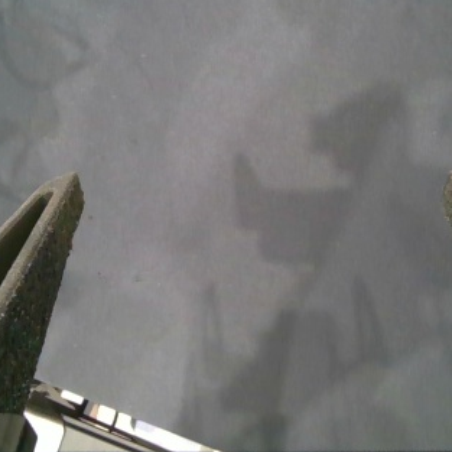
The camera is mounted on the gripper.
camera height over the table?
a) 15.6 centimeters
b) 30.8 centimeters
b
